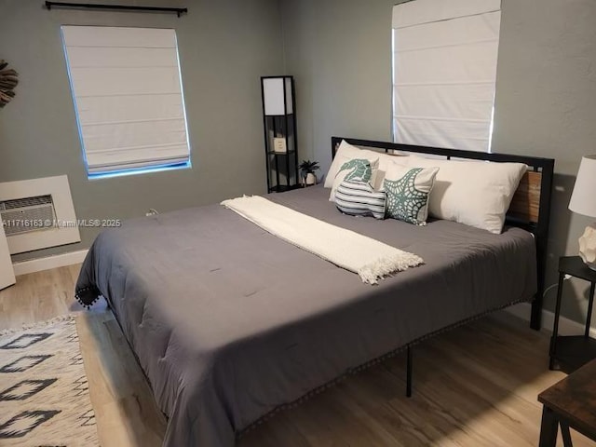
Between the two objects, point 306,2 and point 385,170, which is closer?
point 385,170

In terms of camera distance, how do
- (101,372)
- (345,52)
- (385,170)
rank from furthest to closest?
(345,52), (385,170), (101,372)

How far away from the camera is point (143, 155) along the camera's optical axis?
4.11 meters

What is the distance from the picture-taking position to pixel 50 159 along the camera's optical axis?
3688mm

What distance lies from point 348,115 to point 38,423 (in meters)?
3.11

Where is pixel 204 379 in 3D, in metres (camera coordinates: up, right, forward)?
(-0.52, -0.31, 1.45)

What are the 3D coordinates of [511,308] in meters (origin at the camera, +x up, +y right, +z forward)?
(-0.54, 1.35, 2.77)

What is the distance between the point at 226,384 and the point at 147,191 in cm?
307

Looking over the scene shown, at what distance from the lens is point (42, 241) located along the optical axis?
3773mm

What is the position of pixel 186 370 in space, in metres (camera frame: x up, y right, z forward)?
(-0.50, -0.38, 1.50)

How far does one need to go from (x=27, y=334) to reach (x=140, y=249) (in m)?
1.09

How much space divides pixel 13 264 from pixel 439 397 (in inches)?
137

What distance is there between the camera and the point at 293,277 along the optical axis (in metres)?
1.95

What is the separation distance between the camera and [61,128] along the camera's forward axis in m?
3.69

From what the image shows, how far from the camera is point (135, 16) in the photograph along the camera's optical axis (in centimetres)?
383

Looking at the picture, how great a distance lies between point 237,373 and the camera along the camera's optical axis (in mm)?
1512

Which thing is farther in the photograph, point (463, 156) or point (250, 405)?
point (463, 156)

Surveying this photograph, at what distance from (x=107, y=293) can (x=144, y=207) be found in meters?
1.81

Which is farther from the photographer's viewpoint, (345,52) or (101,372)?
(345,52)

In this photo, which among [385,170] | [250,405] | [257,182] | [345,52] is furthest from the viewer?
[257,182]

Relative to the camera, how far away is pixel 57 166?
12.2ft

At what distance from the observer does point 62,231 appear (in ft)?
12.6

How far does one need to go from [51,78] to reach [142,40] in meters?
0.83
